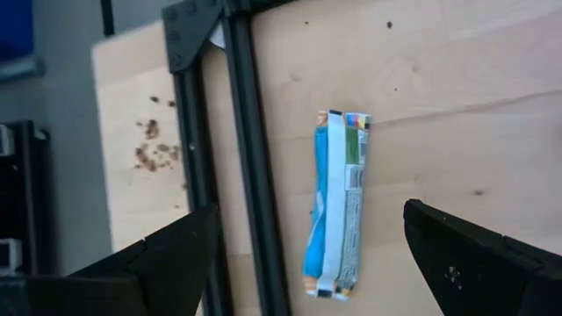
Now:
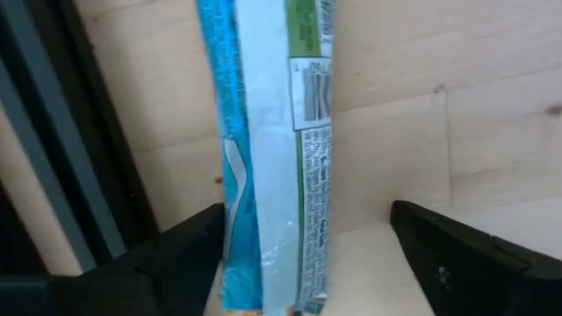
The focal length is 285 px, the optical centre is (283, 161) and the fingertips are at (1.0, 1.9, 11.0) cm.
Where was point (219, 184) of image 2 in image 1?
[310, 214]
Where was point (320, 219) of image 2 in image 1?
[354, 232]
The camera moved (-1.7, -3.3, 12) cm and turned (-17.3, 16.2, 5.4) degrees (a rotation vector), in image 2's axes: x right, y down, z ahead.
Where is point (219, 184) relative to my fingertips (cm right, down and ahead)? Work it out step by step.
In image 1: (310, 214)
Lens distortion: small
With the camera's turn undone = (310, 214) rotated by (17.3, -16.2, -5.4) degrees = (229, 128)
Disparity in y = 128 - 184 = -56 px
Pixels from centre = 128 - 161 = -33 px
Depth = (focal length · move down - pixels from centre · move ahead) / disparity = (285 · (-3.3) - (-33) · 12) / (-56) = (-940.5 - (-396)) / (-56) = -544.5 / (-56) = 9.7 cm
Right of the camera = (x - centre x) · depth / focal length = (219 - 283) · 9.7 / 285 = -2.2 cm
Down from the camera = (y - centre y) · depth / focal length = (184 - 161) · 9.7 / 285 = 0.8 cm
From the fingertips = (right, down, depth) - fingertips = (-2.2, 0.8, 9.7) - (1.0, 1.9, 11.0) = (-3.2, -1.1, -1.3) cm
Between the fingers? maybe
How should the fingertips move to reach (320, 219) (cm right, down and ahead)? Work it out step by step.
In image 1: (354, 232)
Lens distortion: small
With the camera's turn undone = (354, 232) rotated by (17.3, -16.2, -5.4) degrees = (273, 140)
Disparity in y = 140 - 219 = -79 px
Pixels from centre = 140 - 161 = -21 px
Depth = (focal length · move down - pixels from centre · move ahead) / disparity = (285 · (-3.3) - (-21) · 12) / (-79) = (-940.5 - (-252)) / (-79) = -688.5 / (-79) = 8.7 cm
Right of the camera = (x - centre x) · depth / focal length = (320 - 283) · 8.7 / 285 = 1.1 cm
Down from the camera = (y - centre y) · depth / focal length = (219 - 161) · 8.7 / 285 = 1.8 cm
From the fingertips = (right, down, depth) - fingertips = (1.1, 1.8, 8.7) - (1.0, 1.9, 11.0) = (0.1, -0.1, -2.3) cm
Between the fingers? yes
